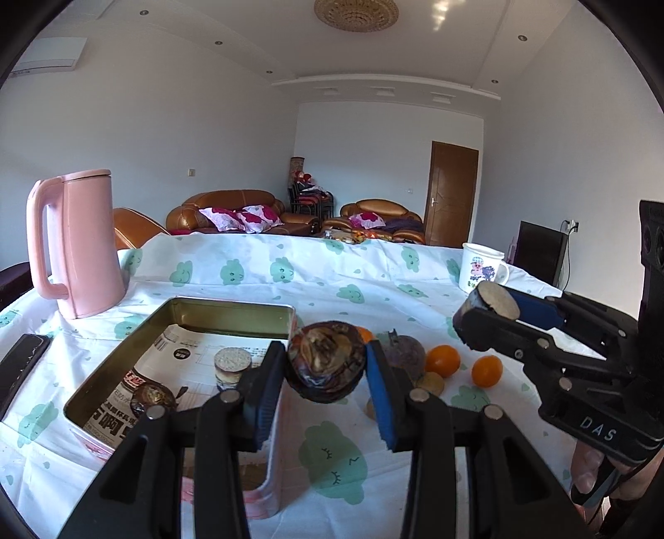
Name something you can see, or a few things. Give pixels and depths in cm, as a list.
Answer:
- tin box (233, 309): 26.7 cm
- loose oranges (443, 360): 22.9 cm
- dark passion fruit (327, 365): 10.4 cm

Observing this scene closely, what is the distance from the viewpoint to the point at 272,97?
10.995 feet

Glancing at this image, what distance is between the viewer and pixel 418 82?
2687mm

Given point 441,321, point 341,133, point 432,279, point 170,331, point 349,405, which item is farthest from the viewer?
point 341,133

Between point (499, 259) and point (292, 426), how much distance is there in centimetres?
50.0

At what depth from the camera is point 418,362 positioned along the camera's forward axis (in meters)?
0.20

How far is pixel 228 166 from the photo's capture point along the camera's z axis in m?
3.02

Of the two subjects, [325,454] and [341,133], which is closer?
[325,454]

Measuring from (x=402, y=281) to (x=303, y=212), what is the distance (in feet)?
13.03

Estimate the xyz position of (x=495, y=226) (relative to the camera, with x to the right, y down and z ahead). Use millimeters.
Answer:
(2431, -814, 2953)

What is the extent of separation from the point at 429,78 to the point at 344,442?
4.28m

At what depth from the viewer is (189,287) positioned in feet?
1.26

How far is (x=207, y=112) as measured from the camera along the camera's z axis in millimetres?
2351

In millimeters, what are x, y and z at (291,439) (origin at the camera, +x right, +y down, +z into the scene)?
(-25, 114, 161)

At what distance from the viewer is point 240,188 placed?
337.1cm

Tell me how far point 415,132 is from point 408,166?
0.67 metres

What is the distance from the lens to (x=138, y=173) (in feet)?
5.94
